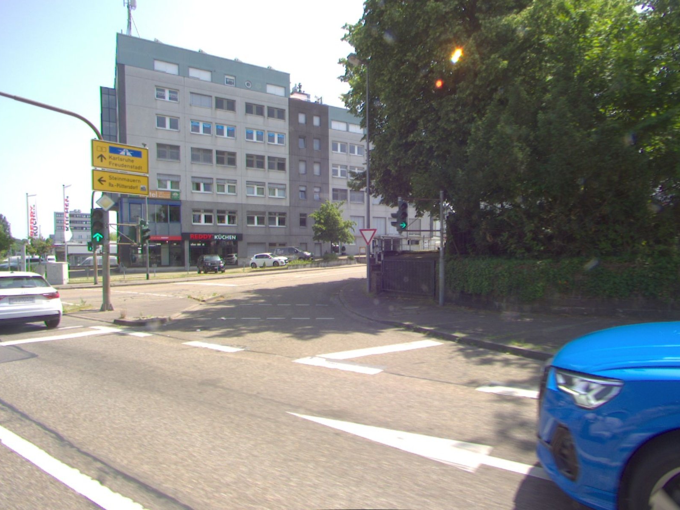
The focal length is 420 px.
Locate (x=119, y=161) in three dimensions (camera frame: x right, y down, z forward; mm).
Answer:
(-7552, -3086, 14858)

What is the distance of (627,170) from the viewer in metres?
8.57

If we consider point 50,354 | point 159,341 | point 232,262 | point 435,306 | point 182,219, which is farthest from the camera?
point 232,262

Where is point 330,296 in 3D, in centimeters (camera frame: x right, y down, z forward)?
(-44, 185, 1942)

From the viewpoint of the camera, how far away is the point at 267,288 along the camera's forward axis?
23800mm

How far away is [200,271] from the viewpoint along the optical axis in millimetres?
39839

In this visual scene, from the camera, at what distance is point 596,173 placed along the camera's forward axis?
908 centimetres

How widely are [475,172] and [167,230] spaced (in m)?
40.5

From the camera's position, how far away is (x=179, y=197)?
4597 centimetres

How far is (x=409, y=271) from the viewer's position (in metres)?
20.0

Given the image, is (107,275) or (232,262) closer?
(107,275)

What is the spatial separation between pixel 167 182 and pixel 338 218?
61.4 feet

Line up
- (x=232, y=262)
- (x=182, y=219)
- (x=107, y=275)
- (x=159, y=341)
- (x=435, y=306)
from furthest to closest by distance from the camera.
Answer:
(x=232, y=262) → (x=182, y=219) → (x=107, y=275) → (x=435, y=306) → (x=159, y=341)

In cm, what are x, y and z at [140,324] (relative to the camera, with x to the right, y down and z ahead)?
(-520, 177, 1118)

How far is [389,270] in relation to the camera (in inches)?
822

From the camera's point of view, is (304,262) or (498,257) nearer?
(498,257)

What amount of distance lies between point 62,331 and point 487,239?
1119cm

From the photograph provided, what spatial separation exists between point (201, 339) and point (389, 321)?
14.7ft

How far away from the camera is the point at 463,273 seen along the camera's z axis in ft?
41.4

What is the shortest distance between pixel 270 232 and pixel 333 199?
961 cm

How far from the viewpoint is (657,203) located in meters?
8.61

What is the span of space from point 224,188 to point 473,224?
40574mm
